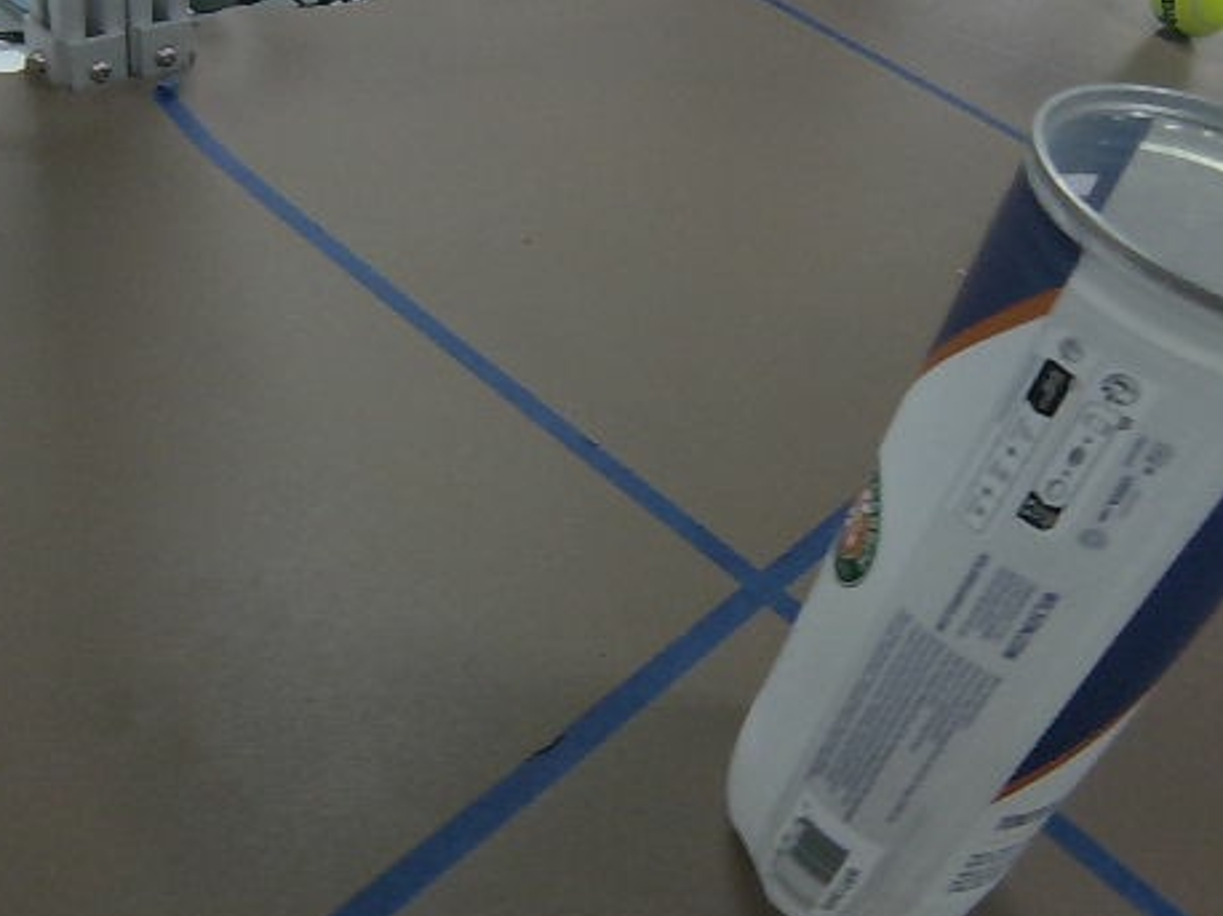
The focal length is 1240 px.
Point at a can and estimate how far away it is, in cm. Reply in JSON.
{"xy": [1197, 300], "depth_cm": 18.8}
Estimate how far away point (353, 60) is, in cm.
62.2
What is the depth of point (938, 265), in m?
0.584
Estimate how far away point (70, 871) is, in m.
0.298
